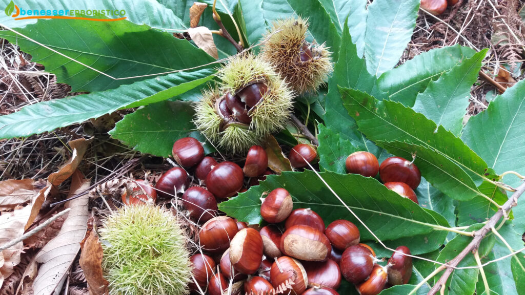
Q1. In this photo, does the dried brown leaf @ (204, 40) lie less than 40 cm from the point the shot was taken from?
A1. Yes

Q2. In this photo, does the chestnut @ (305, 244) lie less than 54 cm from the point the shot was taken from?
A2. Yes

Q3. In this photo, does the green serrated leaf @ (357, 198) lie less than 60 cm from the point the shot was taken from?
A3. Yes

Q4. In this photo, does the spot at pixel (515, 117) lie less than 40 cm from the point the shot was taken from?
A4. Yes

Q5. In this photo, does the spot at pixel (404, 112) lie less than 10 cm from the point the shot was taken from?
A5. No

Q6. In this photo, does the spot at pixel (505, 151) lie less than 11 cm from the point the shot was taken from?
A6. No

